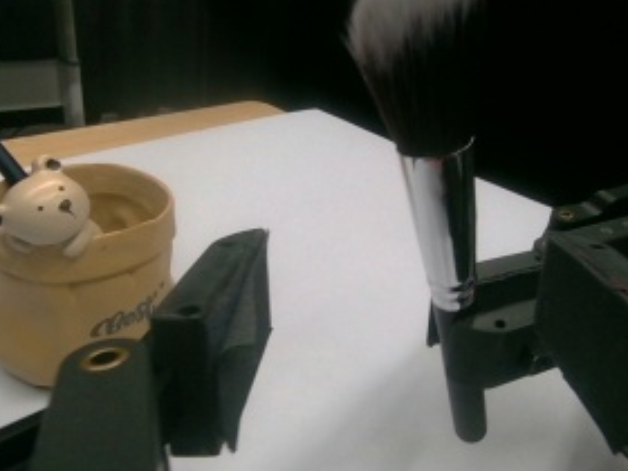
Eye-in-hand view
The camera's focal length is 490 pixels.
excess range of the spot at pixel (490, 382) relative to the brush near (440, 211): 2.7 cm.
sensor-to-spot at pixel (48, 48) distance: 162.7 cm.
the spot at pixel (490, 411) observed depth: 25.4 cm.
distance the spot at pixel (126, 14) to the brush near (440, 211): 198.4 cm.
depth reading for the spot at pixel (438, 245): 10.9 cm.
